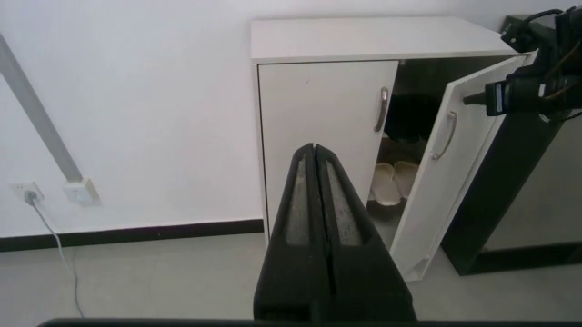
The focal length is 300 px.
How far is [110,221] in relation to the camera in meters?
1.030

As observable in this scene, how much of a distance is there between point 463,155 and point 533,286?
73.4cm

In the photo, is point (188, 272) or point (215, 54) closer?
point (215, 54)

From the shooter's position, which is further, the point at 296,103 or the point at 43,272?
the point at 43,272

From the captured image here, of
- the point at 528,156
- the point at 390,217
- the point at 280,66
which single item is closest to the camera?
the point at 280,66

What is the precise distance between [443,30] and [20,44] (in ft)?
3.063

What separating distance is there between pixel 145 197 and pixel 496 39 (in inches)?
40.44

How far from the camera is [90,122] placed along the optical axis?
802mm

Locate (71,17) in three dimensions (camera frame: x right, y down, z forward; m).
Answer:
(-0.477, -0.327, 0.652)

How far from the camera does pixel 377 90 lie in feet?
1.735

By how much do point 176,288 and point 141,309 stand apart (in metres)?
0.115

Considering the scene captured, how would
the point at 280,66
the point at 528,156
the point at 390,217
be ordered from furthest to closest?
the point at 390,217, the point at 528,156, the point at 280,66

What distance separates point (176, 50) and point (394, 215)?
83.0 cm

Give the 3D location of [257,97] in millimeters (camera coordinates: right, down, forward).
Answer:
(-51, -113, 486)

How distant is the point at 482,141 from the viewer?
25.79 inches

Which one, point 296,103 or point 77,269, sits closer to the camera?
point 296,103

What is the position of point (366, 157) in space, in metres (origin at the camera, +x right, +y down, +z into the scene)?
(0.161, -0.019, 0.623)

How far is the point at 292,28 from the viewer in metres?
0.621

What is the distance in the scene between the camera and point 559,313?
956 mm

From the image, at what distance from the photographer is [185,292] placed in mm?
968

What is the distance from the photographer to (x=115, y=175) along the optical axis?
0.917 meters

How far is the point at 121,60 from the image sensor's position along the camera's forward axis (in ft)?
2.347

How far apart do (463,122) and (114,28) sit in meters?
0.768
